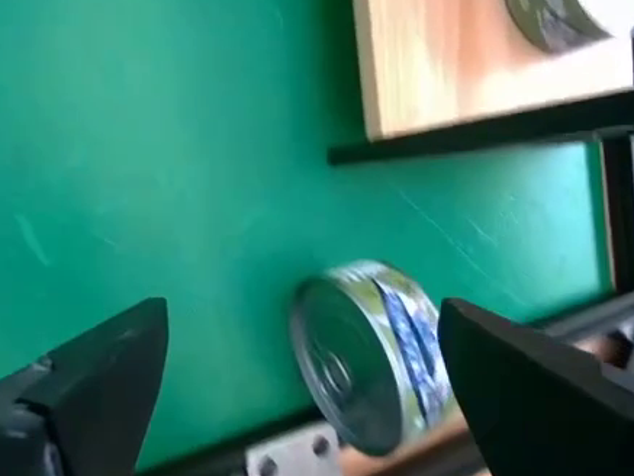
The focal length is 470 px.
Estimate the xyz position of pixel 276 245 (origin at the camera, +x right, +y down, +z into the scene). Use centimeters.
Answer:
(-2.2, 0.4, 25.1)

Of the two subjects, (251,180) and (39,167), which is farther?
(251,180)

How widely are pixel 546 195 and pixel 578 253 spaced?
0.054m

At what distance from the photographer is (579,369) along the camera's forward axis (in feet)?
0.249

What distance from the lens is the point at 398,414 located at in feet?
0.623

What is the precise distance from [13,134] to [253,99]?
0.113 metres

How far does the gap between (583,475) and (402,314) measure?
12.3 cm

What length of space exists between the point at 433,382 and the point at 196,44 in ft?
0.616

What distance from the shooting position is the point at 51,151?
19.6 cm

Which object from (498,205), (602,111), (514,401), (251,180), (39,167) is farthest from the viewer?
(498,205)

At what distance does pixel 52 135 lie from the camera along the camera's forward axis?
0.196 m

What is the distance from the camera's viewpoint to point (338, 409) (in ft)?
0.776

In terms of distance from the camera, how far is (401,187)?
0.946ft

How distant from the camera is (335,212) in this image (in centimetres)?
26.7

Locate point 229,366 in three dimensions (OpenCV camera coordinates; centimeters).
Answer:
(-4.5, 6.6, 24.0)

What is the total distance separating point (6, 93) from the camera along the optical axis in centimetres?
18.6

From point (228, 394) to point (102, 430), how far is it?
7.00 inches

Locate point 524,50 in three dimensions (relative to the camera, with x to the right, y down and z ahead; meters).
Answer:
(0.112, -0.102, 0.269)

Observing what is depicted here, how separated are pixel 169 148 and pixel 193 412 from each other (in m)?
0.132

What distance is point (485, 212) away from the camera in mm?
322

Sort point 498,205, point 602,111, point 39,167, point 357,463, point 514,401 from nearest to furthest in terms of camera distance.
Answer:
point 514,401
point 602,111
point 39,167
point 357,463
point 498,205

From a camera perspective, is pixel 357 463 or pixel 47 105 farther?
pixel 357 463

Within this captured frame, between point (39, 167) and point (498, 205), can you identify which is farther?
point (498, 205)
